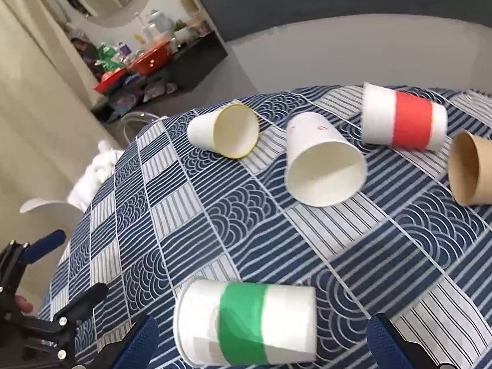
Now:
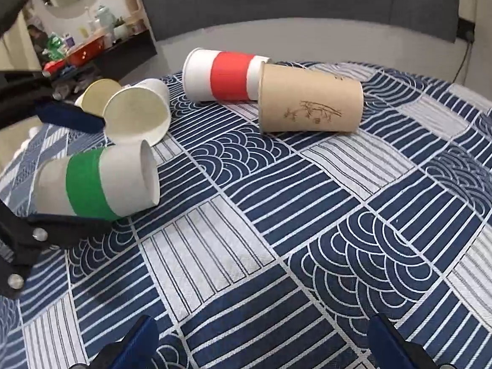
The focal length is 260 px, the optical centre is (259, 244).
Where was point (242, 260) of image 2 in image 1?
[476, 344]
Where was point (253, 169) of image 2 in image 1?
[464, 248]
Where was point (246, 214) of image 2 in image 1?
[473, 300]
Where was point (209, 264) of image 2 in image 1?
[452, 350]
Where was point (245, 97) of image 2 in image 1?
[422, 147]
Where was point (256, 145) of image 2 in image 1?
[456, 216]
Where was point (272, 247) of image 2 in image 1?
[491, 329]
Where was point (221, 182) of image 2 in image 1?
[443, 263]
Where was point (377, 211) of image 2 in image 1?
out of view
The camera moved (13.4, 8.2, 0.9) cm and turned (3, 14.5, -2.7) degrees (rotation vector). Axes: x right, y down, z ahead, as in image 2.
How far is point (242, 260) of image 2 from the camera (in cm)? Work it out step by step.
Same point in image 1: (476, 344)
Lens distortion: too large to triangulate
Estimated depth ~ 16.0 cm
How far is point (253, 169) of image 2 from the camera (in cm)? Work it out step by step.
Same point in image 1: (464, 248)
Lens distortion: too large to triangulate
Estimated depth ~ 20.4 cm
